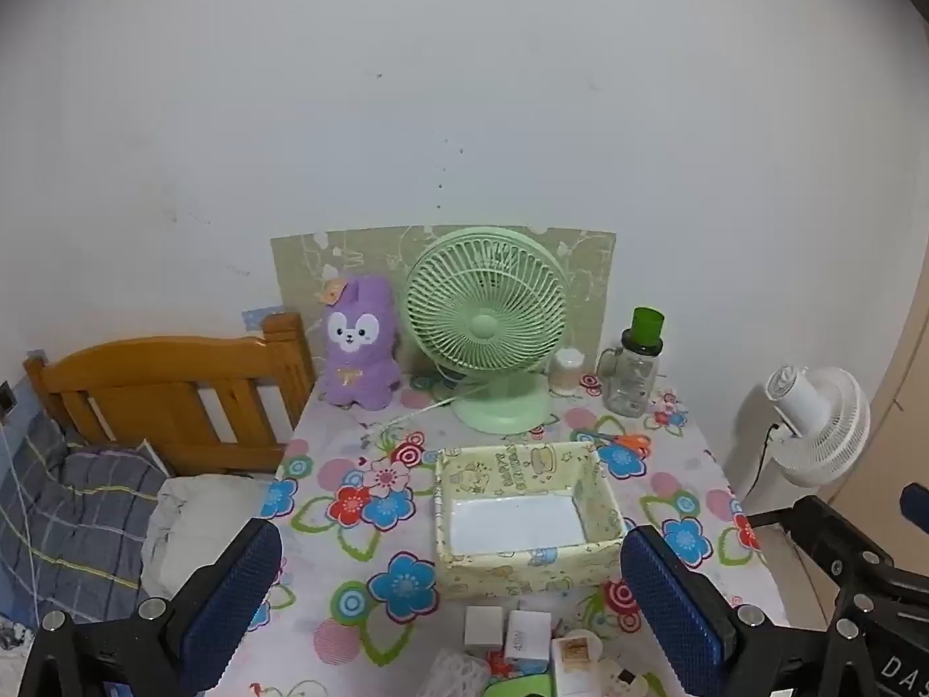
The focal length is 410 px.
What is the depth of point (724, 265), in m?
0.632
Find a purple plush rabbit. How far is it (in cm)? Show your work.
Pixel: (361, 322)
Edge pixels: (362, 275), (362, 407)
Size in the image = 407 - 275 = 132 px
Real size: about 22.5 cm
Depth = focal length * real size / size in the image = 410 * 22.5 / 132 = 69.9 cm
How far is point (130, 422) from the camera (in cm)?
83.4
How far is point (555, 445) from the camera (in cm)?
48.7
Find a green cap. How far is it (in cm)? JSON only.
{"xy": [645, 331], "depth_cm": 58.0}
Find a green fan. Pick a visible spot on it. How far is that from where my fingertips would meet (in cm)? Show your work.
Where the fingertips would meet: pixel (448, 511), depth: about 13.1 cm
Green fan: pixel (486, 292), depth: about 45.9 cm
Forward = object depth - fingertip depth = 45.9 - 13.1 = 32.8 cm
Right of the fingertips: about 4.3 cm
Down from the fingertips: about -16.4 cm
Straight-line distance = sqrt(forward^2 + right^2 + down^2) = sqrt(32.8^2 + 4.3^2 + (-16.4)^2) = 36.9 cm
